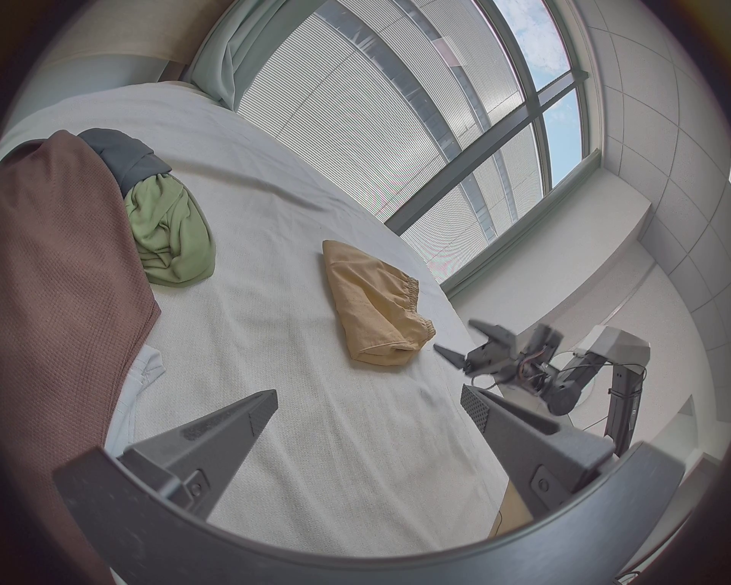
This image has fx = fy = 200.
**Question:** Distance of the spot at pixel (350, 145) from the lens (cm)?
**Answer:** 97 centimeters.

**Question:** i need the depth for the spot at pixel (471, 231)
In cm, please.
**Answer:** 166 centimeters.

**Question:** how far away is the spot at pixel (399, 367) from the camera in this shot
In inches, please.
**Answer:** 13 inches.

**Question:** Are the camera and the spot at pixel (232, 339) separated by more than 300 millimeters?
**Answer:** No.

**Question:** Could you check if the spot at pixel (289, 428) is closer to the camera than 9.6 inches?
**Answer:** Yes.

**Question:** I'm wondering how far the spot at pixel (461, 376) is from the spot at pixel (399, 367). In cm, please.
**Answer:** 33 centimeters.

